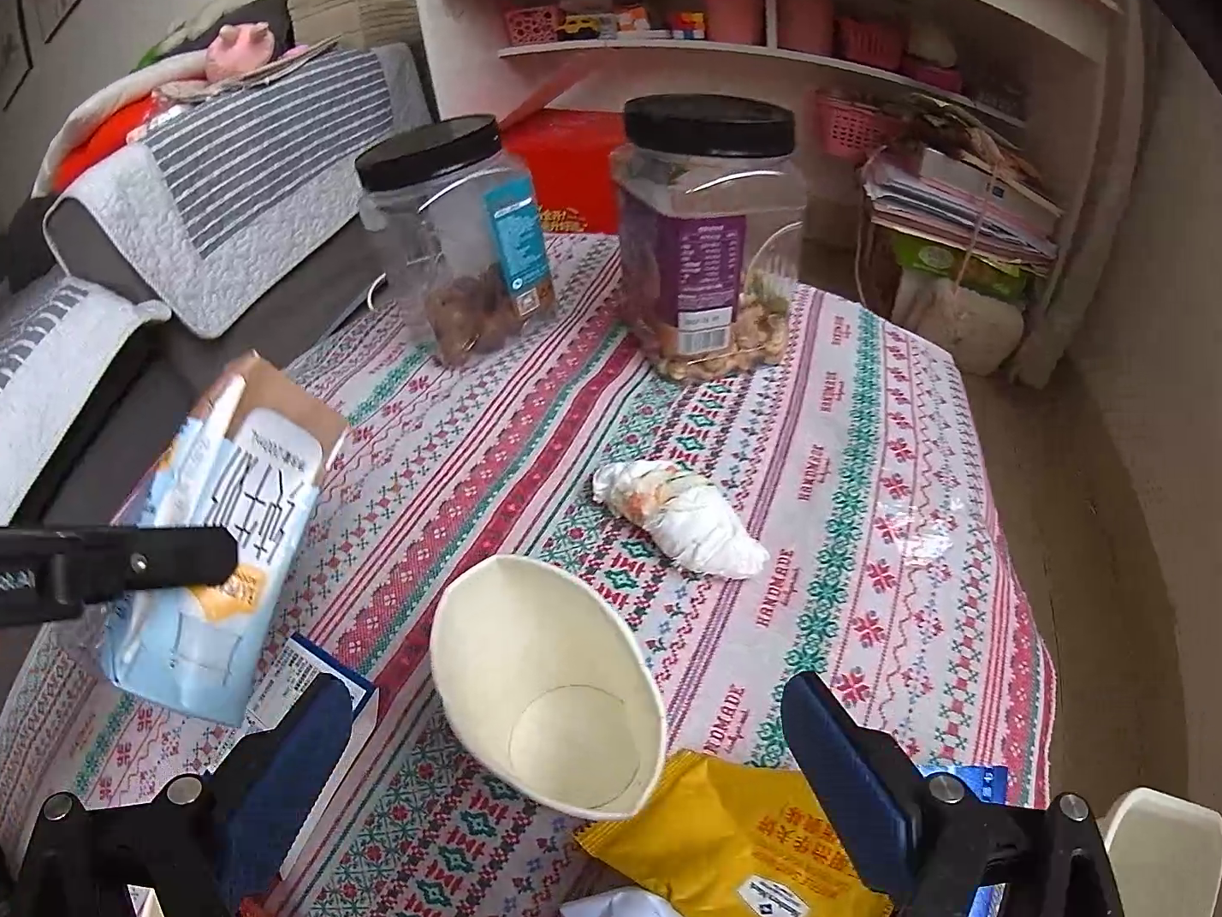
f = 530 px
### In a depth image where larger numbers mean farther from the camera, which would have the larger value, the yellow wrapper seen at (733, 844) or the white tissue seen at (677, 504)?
the white tissue

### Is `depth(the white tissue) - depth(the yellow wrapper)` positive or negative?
positive

